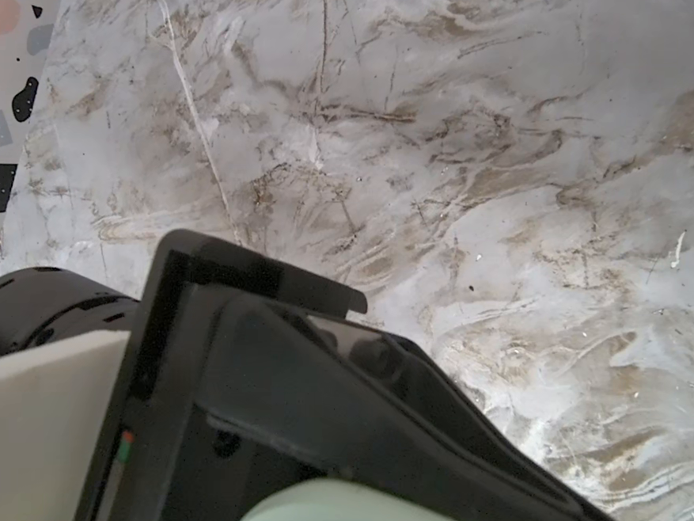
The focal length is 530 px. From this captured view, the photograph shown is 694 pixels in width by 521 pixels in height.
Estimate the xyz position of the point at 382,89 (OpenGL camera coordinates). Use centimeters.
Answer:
(2.7, 11.2, -37.8)

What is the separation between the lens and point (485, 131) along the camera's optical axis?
336mm

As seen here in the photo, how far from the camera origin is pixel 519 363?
31.3 centimetres

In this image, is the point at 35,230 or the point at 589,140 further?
the point at 35,230

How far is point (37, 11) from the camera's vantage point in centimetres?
63.8

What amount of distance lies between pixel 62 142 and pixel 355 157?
1.138ft

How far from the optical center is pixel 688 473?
0.862 feet

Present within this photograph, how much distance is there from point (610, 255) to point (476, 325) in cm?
8.8

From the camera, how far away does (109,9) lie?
54.1 centimetres

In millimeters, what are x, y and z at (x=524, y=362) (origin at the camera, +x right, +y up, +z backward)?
(108, -58, -312)

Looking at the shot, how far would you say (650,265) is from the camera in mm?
281

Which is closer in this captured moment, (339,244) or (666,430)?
(666,430)

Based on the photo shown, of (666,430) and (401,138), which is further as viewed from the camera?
(401,138)

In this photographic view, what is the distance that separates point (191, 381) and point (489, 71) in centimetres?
29.3

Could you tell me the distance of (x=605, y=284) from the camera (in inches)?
11.48

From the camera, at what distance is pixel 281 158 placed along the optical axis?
41.9 cm

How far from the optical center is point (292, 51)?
0.421m

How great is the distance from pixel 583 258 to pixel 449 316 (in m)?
0.089

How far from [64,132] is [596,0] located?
50.2 cm

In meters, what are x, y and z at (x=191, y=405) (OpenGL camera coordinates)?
(-0.030, -0.027, -0.106)

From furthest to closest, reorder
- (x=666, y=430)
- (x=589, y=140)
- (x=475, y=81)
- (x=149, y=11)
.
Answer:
(x=149, y=11) > (x=475, y=81) > (x=589, y=140) > (x=666, y=430)

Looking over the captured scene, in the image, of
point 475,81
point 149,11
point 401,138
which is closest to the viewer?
point 475,81

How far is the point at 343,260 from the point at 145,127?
242mm
